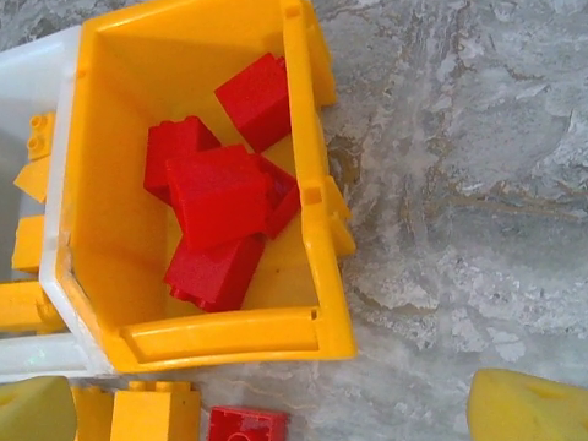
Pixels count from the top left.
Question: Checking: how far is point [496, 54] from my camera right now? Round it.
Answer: 26 cm

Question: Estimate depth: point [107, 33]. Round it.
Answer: 24 cm

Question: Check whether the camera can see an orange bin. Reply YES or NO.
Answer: YES

